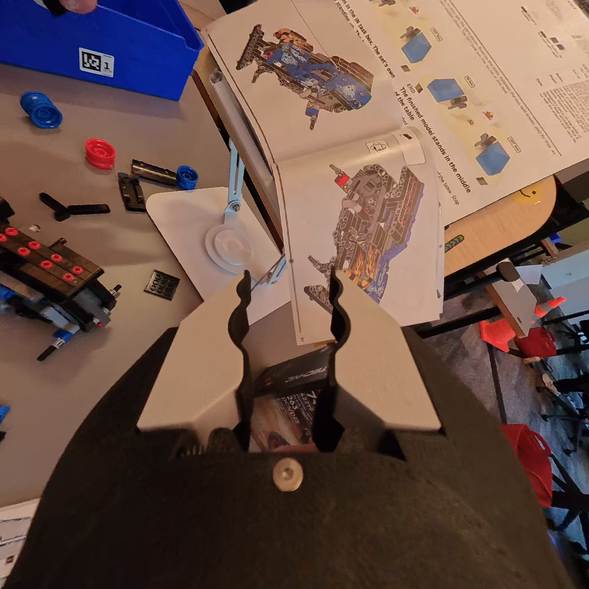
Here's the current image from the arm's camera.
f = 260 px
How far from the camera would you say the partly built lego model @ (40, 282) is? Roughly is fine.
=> 18 centimeters
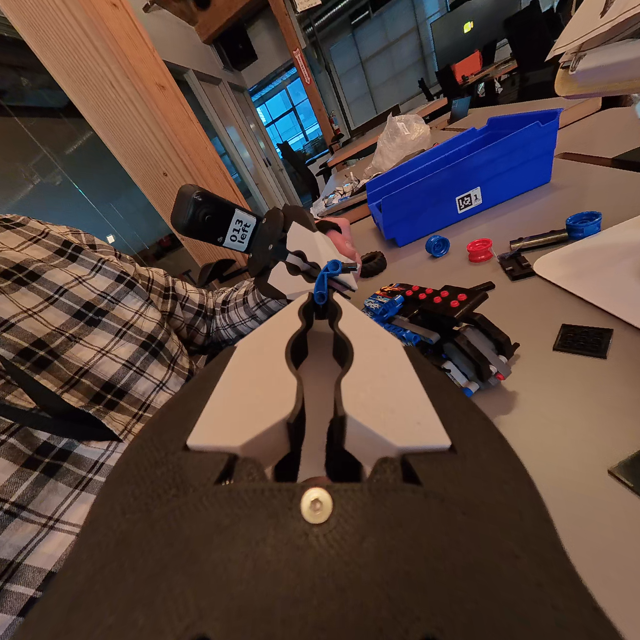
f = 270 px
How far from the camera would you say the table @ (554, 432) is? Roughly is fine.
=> 19 centimeters
